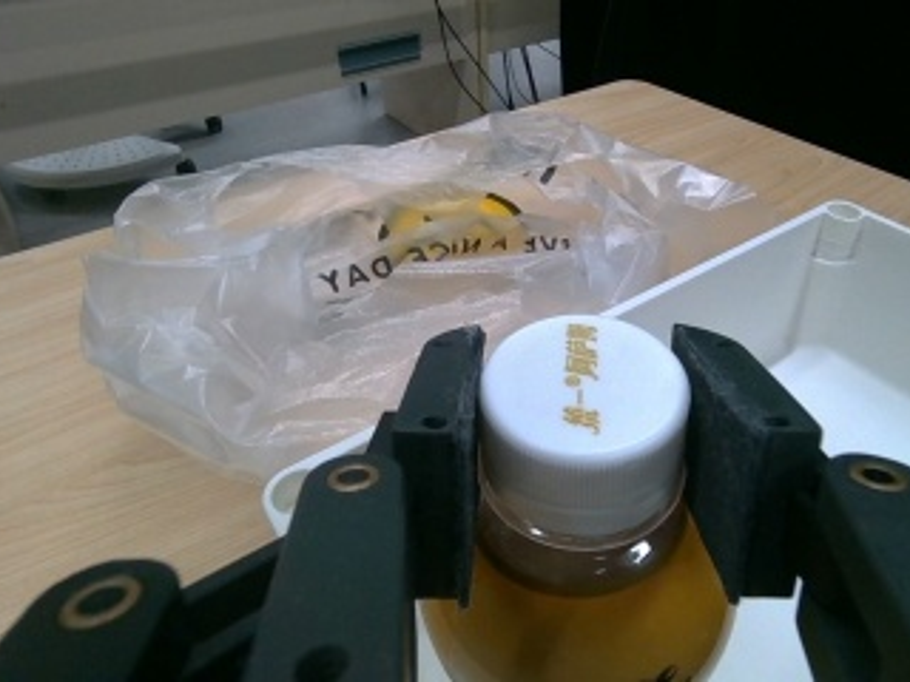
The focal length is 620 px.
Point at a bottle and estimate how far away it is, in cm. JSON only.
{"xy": [598, 595], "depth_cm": 8.7}
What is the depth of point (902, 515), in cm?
6.1
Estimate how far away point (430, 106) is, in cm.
186.7
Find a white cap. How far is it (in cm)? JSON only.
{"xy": [584, 379], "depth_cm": 9.1}
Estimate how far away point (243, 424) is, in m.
0.195
